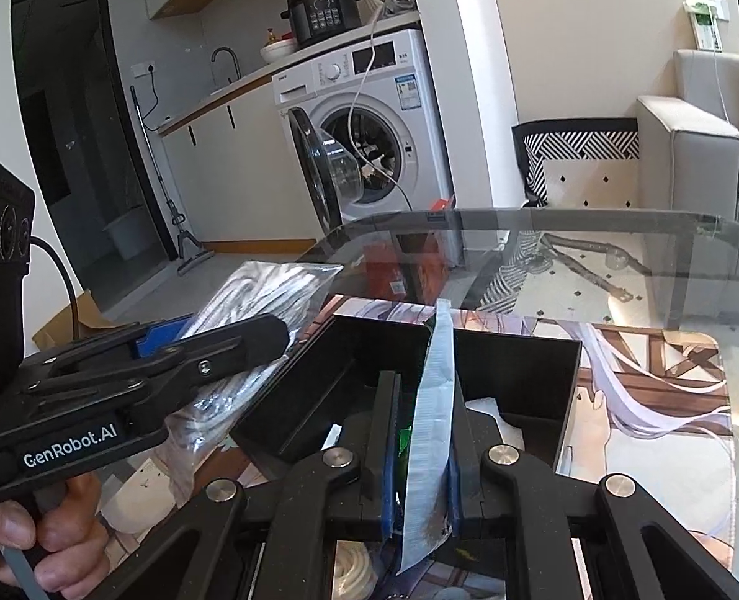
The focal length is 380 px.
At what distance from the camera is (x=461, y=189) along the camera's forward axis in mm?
1175

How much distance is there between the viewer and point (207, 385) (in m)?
0.127

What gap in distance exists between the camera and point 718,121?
54.2 centimetres

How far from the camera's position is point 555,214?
51.3cm

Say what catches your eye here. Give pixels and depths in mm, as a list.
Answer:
- black bin [511,357]: 213 mm

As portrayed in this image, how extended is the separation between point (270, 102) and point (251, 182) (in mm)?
458

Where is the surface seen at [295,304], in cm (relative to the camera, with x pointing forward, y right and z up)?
(15.7, -3.1, -0.2)

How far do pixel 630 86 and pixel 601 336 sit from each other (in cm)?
140.1

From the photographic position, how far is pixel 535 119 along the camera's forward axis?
136.2 centimetres

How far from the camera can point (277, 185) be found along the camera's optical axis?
1.697 meters

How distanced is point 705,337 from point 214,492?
0.349m

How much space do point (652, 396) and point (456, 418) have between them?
21.8 cm

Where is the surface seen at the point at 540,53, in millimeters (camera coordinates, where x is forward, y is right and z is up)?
(1174, 651, 993)

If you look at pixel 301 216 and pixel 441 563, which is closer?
pixel 441 563

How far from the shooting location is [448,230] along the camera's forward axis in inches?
22.94

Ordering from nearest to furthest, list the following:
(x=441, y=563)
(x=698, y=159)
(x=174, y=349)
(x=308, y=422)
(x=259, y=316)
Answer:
(x=174, y=349), (x=259, y=316), (x=441, y=563), (x=308, y=422), (x=698, y=159)

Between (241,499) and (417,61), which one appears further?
(417,61)

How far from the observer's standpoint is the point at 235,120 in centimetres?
158.4
